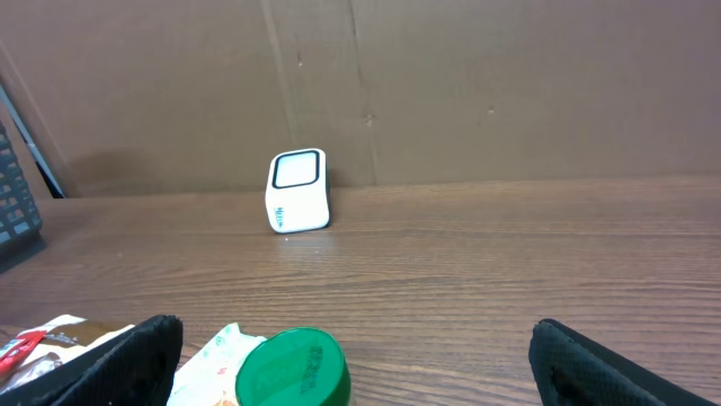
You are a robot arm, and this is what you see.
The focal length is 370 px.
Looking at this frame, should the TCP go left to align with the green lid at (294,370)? Yes.
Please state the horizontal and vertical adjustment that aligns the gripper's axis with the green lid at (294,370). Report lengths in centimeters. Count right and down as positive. [-3.7, 10.8]
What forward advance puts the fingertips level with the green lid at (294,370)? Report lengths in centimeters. 8.1
